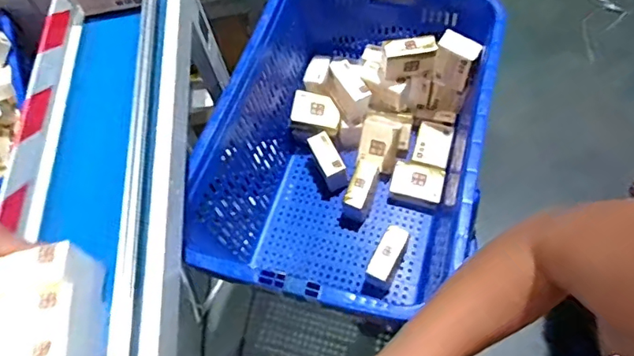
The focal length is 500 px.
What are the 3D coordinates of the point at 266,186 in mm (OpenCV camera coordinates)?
(-114, 18, 1191)

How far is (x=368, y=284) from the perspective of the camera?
1111mm

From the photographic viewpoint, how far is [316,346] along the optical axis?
55.81 inches

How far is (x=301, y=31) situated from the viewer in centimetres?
122.4

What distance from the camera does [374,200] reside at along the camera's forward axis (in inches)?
47.28

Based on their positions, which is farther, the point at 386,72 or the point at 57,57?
the point at 386,72

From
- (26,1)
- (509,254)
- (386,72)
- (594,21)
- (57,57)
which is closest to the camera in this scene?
(509,254)

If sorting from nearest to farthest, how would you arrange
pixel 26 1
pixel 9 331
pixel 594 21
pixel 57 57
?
pixel 9 331, pixel 57 57, pixel 26 1, pixel 594 21

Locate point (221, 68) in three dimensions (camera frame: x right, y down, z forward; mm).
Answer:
(-226, -264, 1193)

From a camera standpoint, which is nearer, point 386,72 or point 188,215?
point 188,215

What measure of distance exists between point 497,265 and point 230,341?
1207mm

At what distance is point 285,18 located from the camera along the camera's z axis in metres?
1.096

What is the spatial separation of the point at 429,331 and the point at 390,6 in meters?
0.888

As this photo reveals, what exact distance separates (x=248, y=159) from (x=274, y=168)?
0.136 meters

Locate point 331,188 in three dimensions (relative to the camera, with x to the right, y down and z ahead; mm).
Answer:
(40, 25, 1236)

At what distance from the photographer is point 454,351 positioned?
0.404m

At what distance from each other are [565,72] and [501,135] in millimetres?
624

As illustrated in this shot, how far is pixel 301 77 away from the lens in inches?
49.87

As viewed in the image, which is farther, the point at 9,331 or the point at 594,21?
the point at 594,21

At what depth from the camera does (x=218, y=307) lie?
4.992 feet

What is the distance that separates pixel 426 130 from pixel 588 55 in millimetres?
1098

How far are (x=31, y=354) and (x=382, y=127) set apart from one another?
822mm

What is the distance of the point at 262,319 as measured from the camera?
1.482 meters
